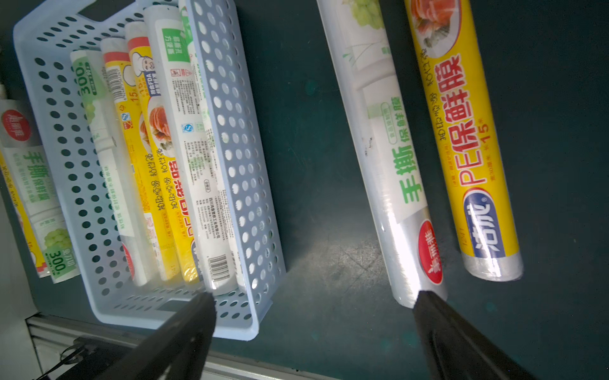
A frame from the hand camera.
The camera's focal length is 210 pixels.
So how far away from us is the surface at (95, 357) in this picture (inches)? About 16.1 inches
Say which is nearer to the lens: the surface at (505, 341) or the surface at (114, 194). The surface at (505, 341)
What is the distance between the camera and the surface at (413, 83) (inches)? About 8.0 inches
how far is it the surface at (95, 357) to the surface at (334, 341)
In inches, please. About 18.9 inches
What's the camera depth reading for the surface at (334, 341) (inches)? About 10.6 inches
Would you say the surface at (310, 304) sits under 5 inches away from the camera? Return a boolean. False
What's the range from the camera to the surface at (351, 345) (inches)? About 10.4 inches
